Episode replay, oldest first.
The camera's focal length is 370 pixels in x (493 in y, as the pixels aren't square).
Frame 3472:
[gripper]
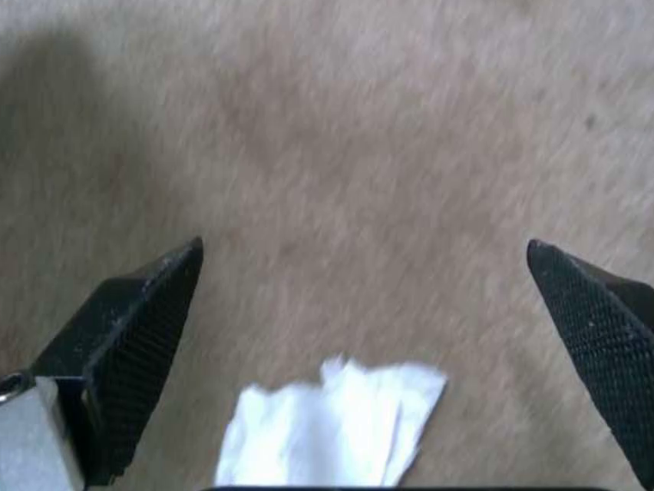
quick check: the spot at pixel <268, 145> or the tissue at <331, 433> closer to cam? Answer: The tissue at <331, 433>
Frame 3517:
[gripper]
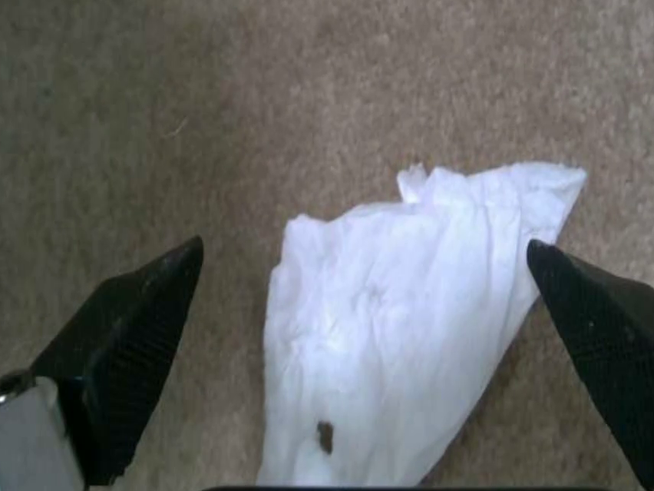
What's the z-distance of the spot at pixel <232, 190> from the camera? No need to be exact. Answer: Around 15 cm
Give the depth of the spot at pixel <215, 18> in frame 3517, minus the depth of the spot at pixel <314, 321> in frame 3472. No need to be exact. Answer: -5 cm
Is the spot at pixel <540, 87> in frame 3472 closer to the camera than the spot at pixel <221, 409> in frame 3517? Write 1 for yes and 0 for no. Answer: 0
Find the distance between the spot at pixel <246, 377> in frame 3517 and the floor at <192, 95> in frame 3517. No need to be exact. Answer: Around 9 cm
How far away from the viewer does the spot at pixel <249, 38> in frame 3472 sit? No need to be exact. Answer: Around 25 cm
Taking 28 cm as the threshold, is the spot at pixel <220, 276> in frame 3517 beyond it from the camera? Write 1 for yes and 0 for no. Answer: 0
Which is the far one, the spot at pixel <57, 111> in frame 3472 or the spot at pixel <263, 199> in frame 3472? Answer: The spot at pixel <57, 111> in frame 3472
